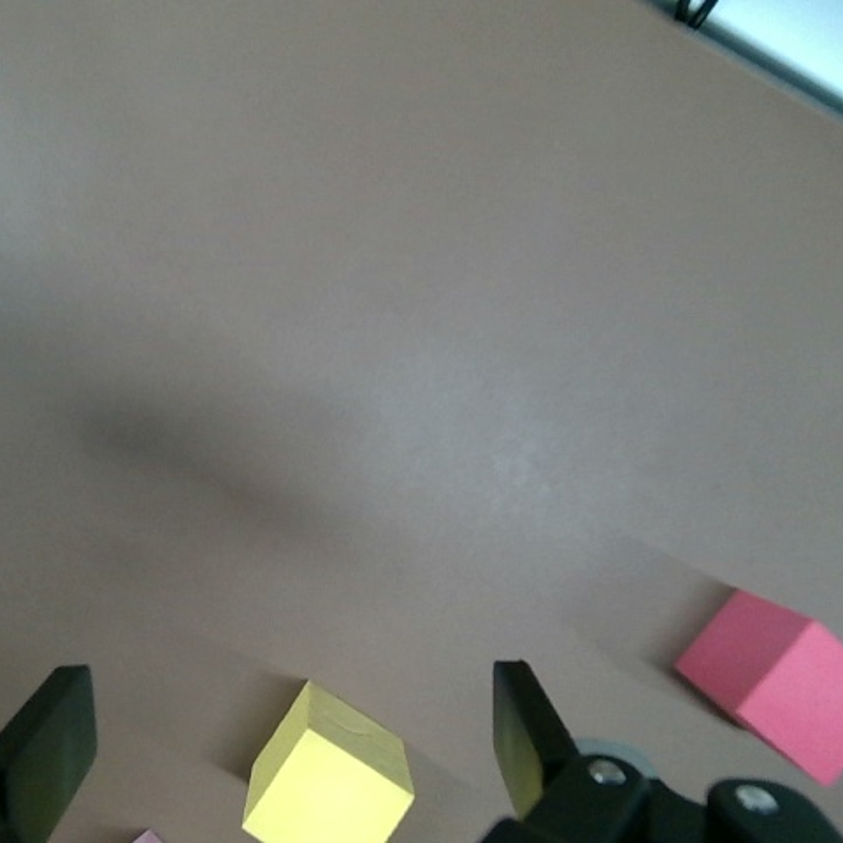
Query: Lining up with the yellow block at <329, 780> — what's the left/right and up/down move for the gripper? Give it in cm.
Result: Right by 0.7 cm, down by 13.0 cm.
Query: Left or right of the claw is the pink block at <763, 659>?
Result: Right.
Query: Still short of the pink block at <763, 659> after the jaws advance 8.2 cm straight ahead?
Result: Yes.
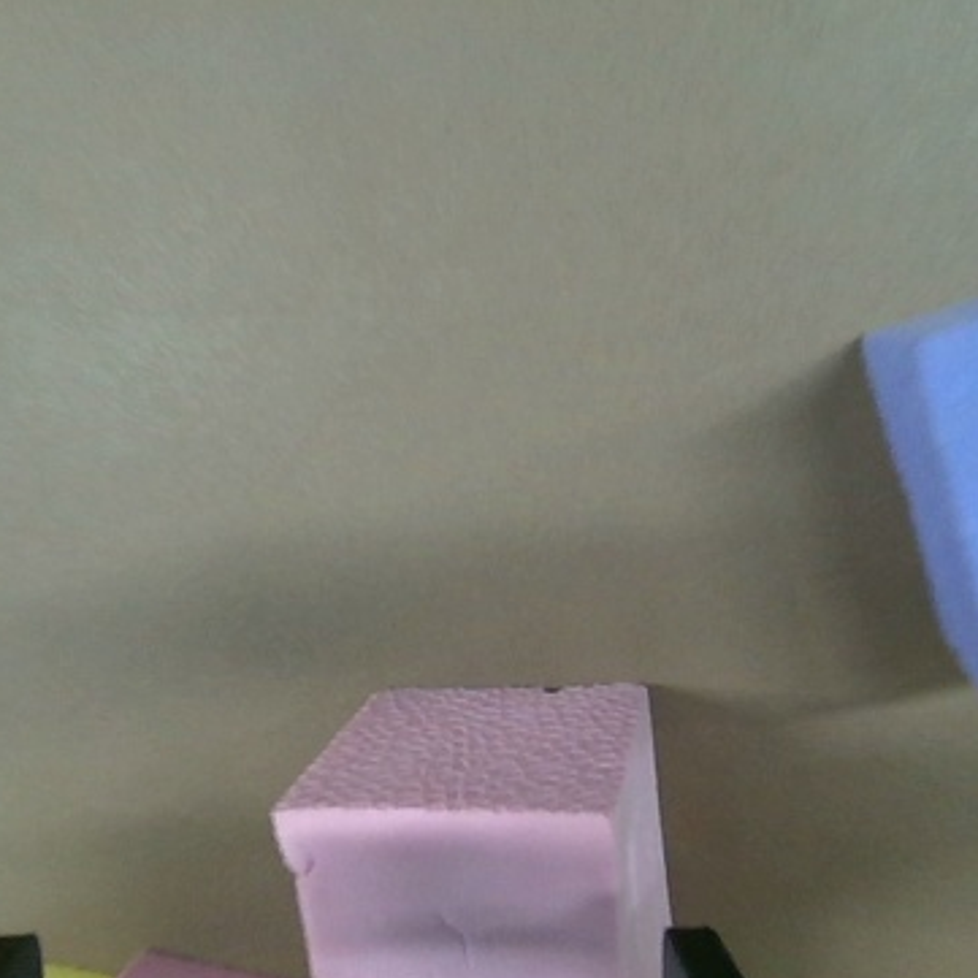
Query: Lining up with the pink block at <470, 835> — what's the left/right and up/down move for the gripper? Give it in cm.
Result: Right by 1.8 cm, up by 1.7 cm.
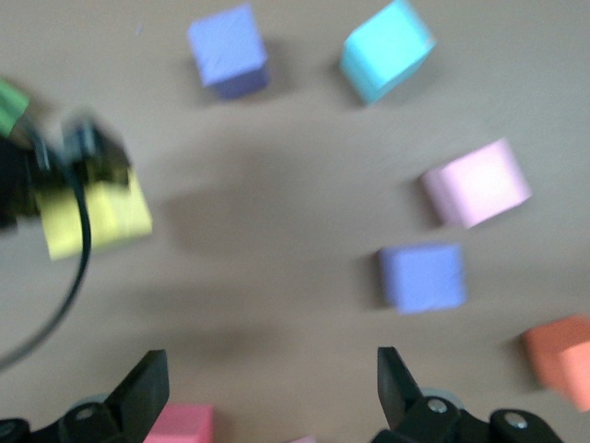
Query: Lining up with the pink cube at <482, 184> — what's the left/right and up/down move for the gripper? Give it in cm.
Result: Right by 19.0 cm, up by 7.6 cm.
